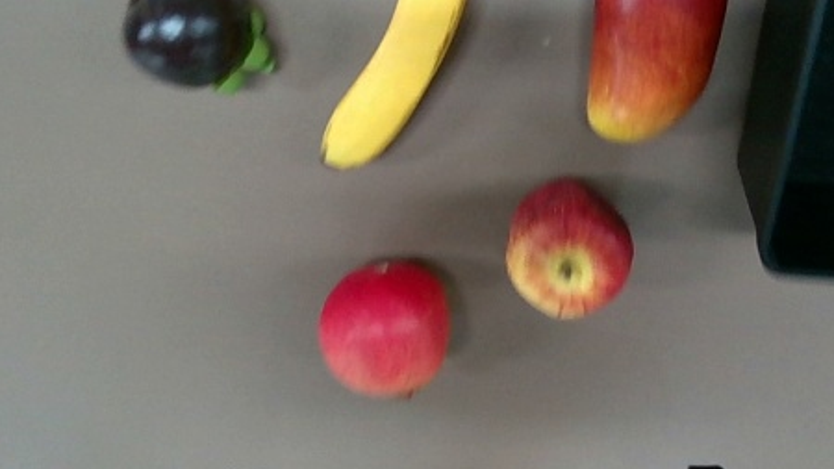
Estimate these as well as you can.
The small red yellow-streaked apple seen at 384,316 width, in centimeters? 7.5cm
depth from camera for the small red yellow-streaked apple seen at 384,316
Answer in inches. 15.7in
